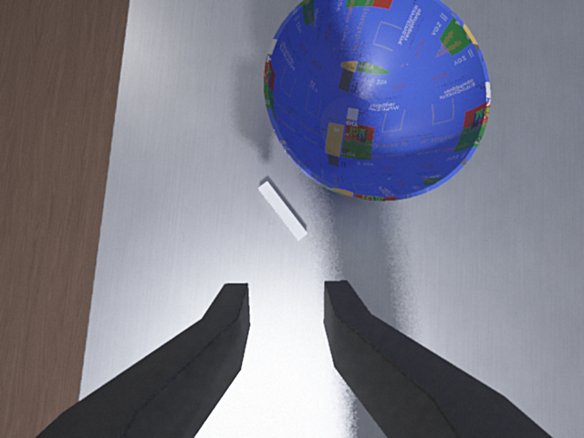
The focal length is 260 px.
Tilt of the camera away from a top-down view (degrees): 5
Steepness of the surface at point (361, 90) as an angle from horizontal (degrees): 39
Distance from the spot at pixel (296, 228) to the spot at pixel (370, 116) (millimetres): 142
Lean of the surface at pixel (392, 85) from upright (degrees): 47
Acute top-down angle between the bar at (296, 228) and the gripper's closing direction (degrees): 53
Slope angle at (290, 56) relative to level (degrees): 62
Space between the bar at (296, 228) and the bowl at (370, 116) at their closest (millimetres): 43
